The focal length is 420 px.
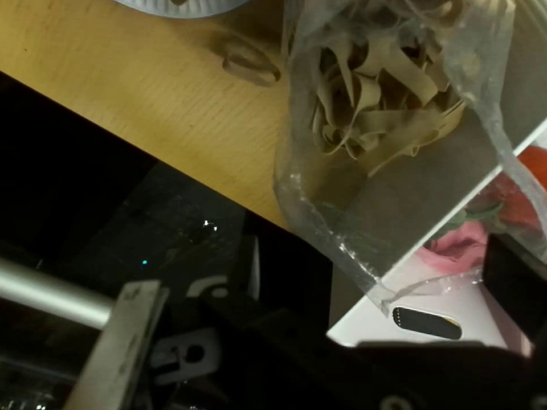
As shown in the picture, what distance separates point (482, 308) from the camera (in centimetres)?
57.4

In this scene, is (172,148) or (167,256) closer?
(172,148)

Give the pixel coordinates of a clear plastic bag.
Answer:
(384, 108)

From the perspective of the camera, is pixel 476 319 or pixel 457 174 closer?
pixel 457 174

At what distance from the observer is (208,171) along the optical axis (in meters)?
0.522

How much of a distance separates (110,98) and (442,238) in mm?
400

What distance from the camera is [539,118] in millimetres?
229

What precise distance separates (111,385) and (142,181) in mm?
1650

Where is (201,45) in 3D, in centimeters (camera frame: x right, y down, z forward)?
(-6.6, -14.7, 39.0)

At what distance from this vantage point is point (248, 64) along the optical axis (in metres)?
0.399

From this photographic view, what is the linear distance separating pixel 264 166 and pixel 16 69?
0.271 meters

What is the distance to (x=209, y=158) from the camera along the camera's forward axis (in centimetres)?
50.4

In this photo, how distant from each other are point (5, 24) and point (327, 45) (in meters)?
0.345

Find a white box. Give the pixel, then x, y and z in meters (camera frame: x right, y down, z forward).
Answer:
(358, 328), at (0.104, 0.152, 0.509)

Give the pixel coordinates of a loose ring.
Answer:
[250,63]

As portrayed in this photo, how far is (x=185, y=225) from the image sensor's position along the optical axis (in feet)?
6.035

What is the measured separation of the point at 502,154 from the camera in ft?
0.544

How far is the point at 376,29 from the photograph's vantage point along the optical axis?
198 millimetres

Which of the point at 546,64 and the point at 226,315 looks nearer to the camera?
the point at 226,315

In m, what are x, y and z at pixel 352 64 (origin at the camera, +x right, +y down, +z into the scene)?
(0.041, -0.072, 0.213)
